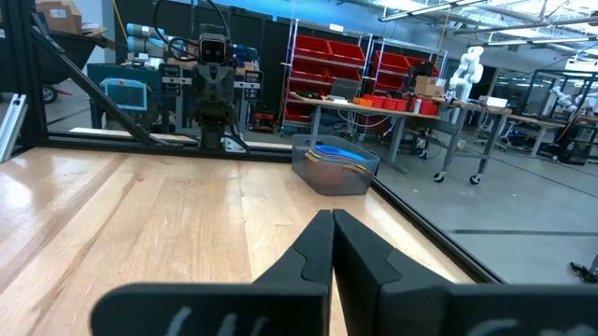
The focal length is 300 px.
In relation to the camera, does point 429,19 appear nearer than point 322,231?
No

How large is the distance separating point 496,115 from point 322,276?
417.0 cm

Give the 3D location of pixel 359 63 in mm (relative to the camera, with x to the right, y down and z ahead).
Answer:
(835, -1513, 4261)

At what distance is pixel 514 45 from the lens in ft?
16.093

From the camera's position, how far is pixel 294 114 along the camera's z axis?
4340mm

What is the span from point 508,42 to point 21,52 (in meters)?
6.055

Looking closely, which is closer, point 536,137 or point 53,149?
point 53,149

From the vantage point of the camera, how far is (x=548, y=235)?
102.06 inches

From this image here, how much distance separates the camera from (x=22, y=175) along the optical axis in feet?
1.640

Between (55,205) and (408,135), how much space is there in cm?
460.7

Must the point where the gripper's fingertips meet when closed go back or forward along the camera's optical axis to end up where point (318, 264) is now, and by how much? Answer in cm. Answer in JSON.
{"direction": "back", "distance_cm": 4.4}

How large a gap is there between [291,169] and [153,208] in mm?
346

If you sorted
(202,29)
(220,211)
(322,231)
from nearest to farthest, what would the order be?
(322,231) < (220,211) < (202,29)

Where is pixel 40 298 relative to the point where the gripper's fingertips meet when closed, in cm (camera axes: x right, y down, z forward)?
(-25.1, 10.1, 16.8)

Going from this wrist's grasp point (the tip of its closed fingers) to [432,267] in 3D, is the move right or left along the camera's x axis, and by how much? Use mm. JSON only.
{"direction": "right", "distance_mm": 173}

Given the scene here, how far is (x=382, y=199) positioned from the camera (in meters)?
0.632

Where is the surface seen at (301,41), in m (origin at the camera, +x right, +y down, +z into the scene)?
(0.015, -1.701, 3.987)

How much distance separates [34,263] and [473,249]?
249.8 centimetres

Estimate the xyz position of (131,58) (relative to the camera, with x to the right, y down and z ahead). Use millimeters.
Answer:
(-1387, -916, 2458)

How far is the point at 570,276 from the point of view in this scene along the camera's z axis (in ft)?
6.626

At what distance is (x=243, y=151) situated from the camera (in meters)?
0.739

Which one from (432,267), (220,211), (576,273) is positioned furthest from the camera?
(576,273)

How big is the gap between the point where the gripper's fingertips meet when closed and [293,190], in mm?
501

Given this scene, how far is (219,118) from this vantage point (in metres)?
0.699

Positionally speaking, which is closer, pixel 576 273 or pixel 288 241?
pixel 288 241

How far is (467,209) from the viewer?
9.399 feet

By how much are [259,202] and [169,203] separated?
0.148 metres
